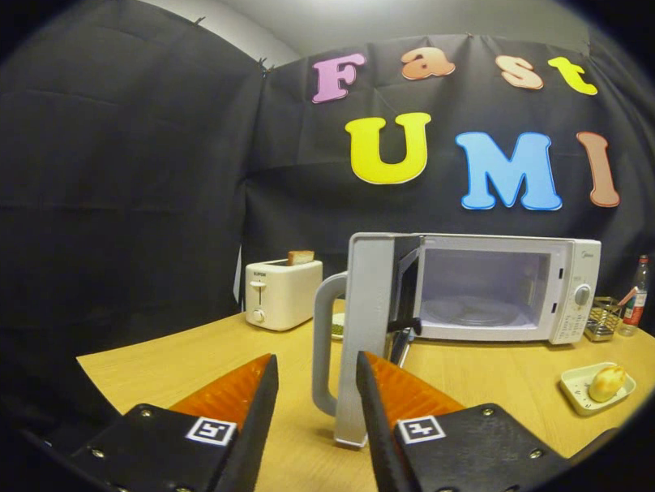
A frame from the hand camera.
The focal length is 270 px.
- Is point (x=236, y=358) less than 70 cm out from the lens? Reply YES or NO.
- YES
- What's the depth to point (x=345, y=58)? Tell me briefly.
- In this image, the depth of point (x=345, y=58) is roughly 95.0 cm.
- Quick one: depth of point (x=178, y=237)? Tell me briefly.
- From where the picture was taken, point (x=178, y=237) is about 81.0 cm away.
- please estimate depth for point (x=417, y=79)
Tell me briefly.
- In camera coordinates, point (x=417, y=79) has a depth of 81.0 cm.
